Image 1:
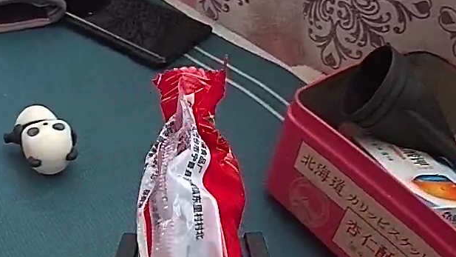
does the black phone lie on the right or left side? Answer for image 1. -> left
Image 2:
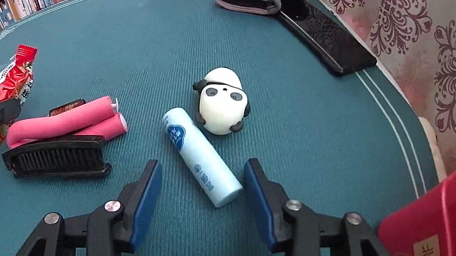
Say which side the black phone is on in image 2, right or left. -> right
